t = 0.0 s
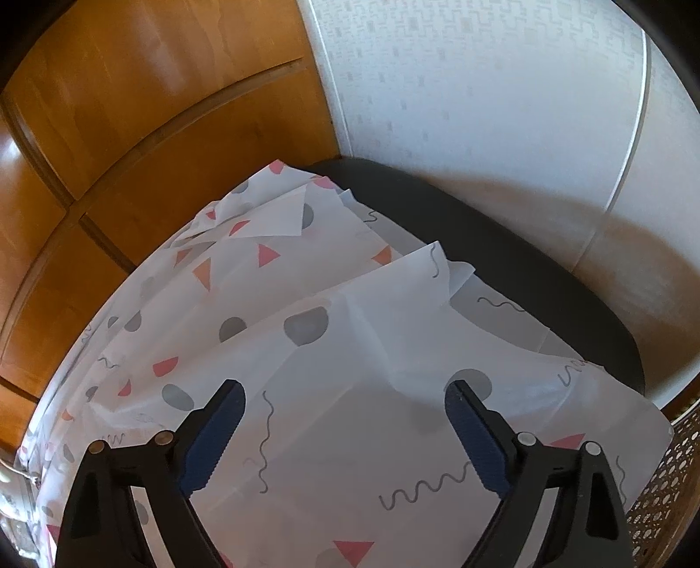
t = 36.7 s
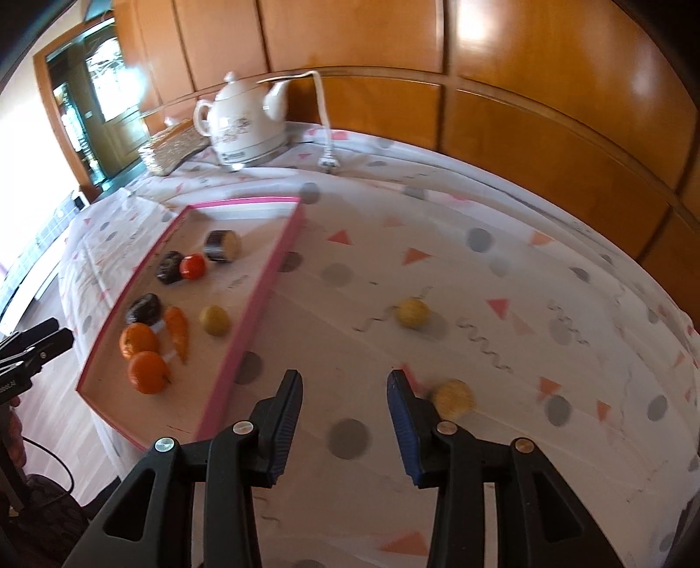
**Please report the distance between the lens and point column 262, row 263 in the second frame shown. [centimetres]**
Somewhere near 28 centimetres.

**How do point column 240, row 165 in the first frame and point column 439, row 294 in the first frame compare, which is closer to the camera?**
Point column 439, row 294 in the first frame, I think.

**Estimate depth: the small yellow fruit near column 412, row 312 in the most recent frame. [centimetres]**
Roughly 22 centimetres.

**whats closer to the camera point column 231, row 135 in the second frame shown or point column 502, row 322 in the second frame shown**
I'd say point column 502, row 322 in the second frame shown.

